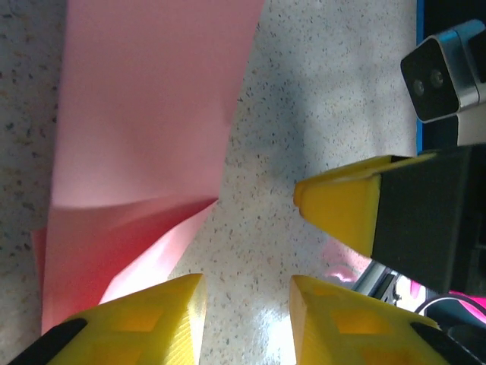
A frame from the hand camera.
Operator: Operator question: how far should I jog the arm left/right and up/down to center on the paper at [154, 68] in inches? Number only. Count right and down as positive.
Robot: (-1.7, -2.3)
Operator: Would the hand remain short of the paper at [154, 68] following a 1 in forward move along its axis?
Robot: yes
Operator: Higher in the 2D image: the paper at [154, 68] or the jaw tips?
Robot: the paper at [154, 68]
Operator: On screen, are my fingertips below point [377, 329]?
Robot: no
